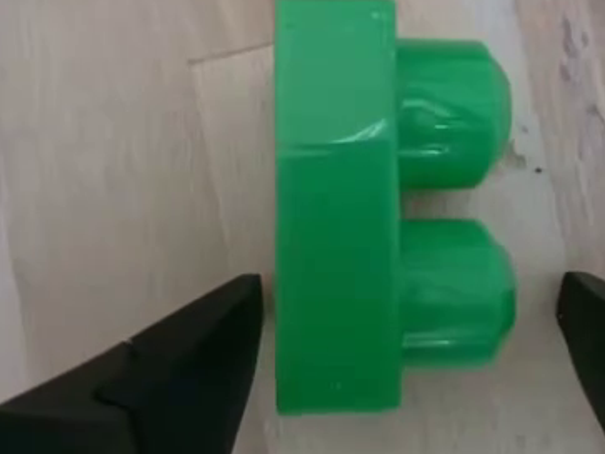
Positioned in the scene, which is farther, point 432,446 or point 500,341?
point 432,446

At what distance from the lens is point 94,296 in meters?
0.117

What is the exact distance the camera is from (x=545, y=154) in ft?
0.336

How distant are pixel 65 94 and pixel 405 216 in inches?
2.98

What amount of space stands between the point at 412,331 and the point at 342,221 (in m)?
0.020

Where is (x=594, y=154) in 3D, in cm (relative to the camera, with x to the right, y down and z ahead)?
(5.8, -1.4, 10.1)

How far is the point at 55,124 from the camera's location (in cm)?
11.8

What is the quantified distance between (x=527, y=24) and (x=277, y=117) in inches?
2.37

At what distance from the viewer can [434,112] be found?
0.079 meters

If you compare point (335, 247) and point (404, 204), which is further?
point (404, 204)

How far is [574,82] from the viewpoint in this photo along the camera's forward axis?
0.101m

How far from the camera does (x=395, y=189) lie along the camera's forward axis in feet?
0.254

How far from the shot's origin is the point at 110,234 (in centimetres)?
11.6

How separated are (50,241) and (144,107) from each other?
34 millimetres

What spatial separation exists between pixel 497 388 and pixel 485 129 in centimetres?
5.4

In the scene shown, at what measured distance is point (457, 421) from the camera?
0.106 metres

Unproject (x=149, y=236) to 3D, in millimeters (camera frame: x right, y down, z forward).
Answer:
(-31, 2, 115)

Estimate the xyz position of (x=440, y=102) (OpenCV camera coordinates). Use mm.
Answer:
(21, -19, 79)

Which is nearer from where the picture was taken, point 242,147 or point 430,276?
point 430,276

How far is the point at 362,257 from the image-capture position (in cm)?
7.7
